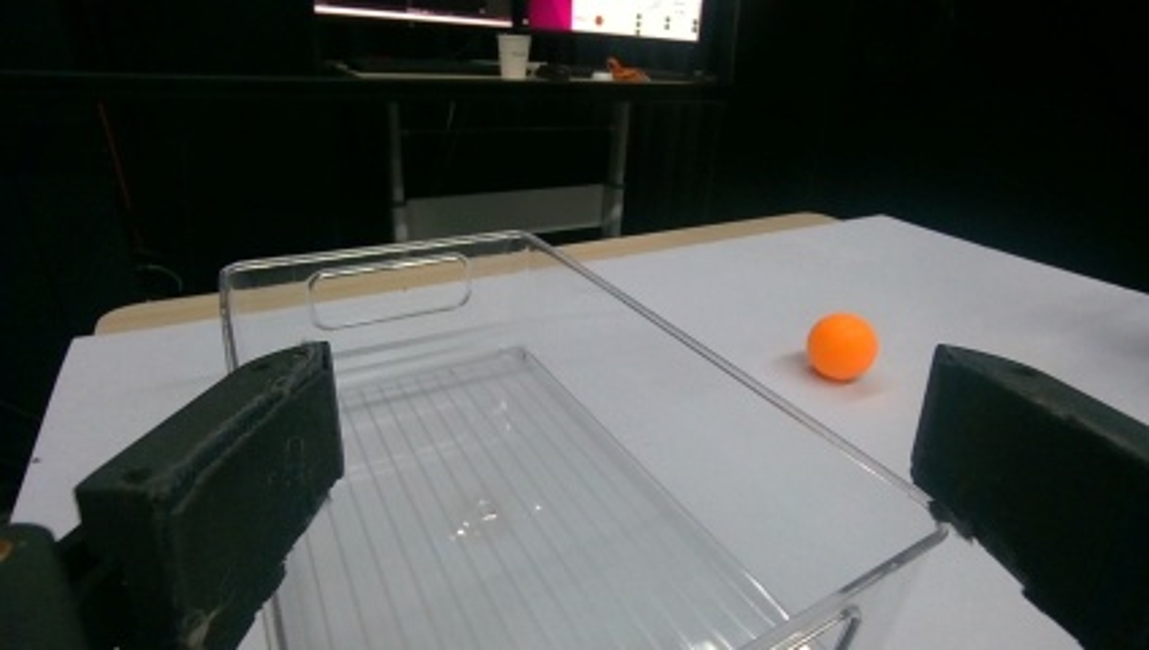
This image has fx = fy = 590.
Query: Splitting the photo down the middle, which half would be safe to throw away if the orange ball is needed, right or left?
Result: Left
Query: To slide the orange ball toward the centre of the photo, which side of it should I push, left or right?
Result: Right
